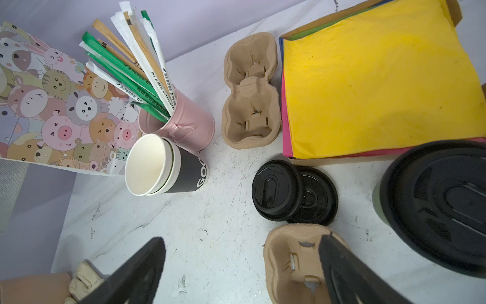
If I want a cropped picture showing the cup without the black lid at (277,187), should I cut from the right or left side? Right.
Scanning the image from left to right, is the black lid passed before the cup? No.
